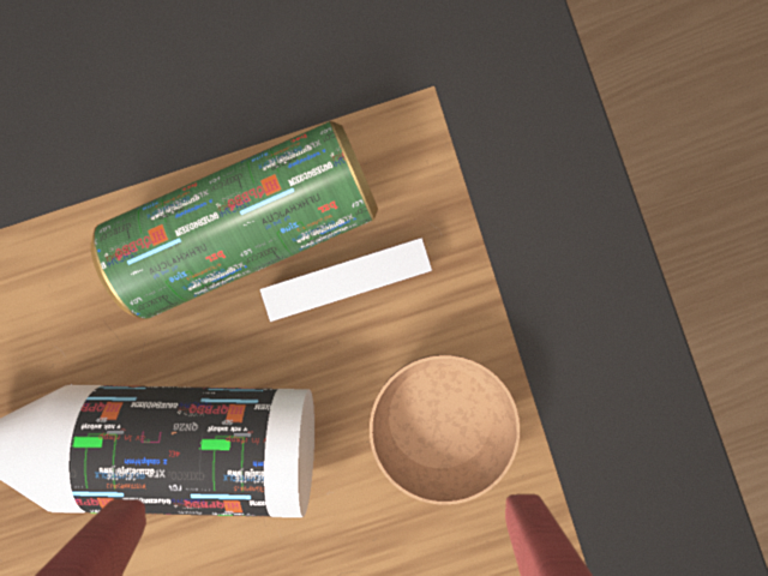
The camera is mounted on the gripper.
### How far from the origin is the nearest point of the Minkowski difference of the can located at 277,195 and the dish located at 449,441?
0.073 m

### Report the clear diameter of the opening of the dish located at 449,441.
0.072 m

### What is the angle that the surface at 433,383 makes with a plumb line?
90 deg

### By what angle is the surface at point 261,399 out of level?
70 deg

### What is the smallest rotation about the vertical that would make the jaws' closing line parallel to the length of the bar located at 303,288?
17 deg

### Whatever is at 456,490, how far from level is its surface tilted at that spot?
79 deg

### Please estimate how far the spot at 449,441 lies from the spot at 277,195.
0.160 m

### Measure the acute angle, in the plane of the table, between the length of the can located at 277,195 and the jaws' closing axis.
23 deg

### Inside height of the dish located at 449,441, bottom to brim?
0.027 m

